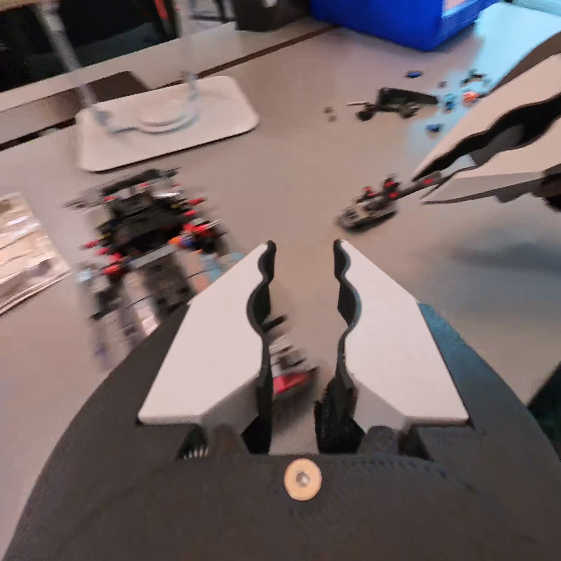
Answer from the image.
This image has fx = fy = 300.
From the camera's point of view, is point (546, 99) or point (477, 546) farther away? point (546, 99)
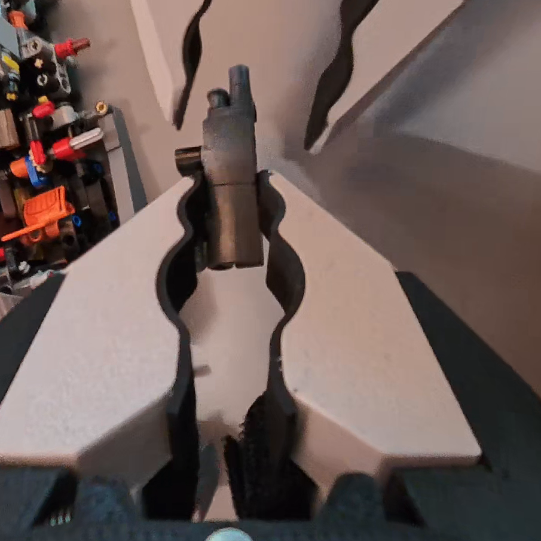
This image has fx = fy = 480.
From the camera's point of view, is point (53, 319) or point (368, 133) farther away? point (368, 133)
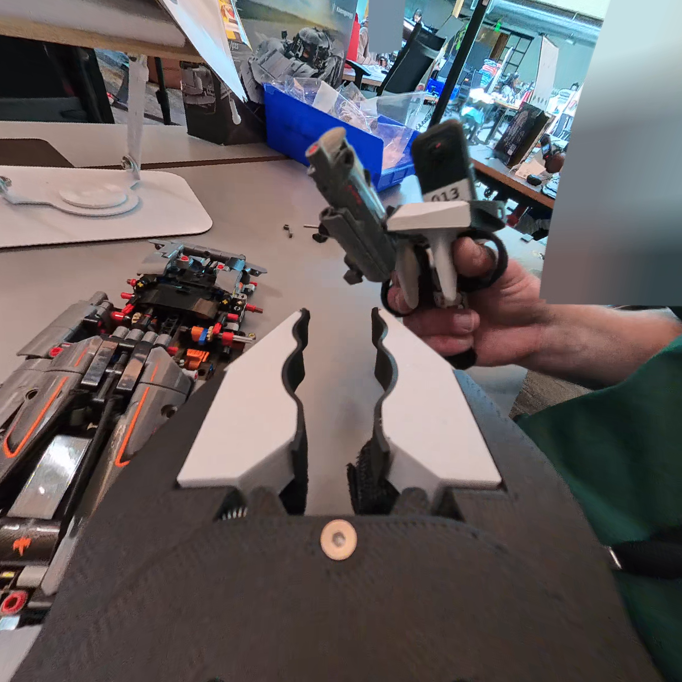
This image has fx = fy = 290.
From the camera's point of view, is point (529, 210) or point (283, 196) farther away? point (529, 210)
